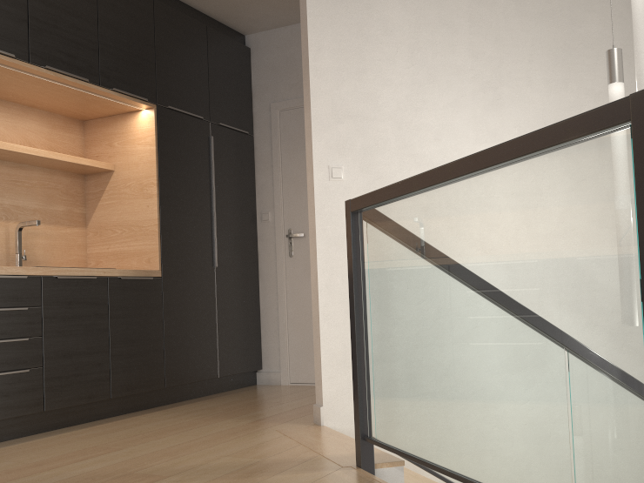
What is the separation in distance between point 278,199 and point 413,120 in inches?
74.8

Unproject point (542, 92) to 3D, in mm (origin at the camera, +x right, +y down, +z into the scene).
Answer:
(1232, -831, 4404)

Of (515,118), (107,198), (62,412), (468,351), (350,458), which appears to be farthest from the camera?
(107,198)

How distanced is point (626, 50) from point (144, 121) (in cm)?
293

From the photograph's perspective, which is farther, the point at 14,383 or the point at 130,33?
the point at 130,33

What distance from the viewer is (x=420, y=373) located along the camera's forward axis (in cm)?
242

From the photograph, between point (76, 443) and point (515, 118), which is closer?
point (76, 443)

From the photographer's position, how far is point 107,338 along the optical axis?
14.1 ft

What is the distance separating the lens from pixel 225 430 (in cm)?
378

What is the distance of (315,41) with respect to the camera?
3.98 m

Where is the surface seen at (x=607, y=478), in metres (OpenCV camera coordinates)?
(0.59, 0.49, 1.62)

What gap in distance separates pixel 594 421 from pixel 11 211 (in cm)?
376

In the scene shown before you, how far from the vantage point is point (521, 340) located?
6.25ft

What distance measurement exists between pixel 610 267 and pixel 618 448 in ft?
1.21

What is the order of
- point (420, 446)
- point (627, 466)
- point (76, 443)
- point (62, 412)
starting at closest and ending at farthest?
point (627, 466) < point (420, 446) < point (76, 443) < point (62, 412)

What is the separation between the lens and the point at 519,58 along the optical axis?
4373 millimetres

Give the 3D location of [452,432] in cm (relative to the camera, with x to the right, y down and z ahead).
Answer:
(38, 55, 224)

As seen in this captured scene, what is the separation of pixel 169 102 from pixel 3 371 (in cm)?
211

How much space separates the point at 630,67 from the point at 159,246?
3.00 metres

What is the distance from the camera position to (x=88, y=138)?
16.6 feet

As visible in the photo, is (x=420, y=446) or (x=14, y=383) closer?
(x=420, y=446)

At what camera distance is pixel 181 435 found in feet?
12.0

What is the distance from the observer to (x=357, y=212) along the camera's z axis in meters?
2.92
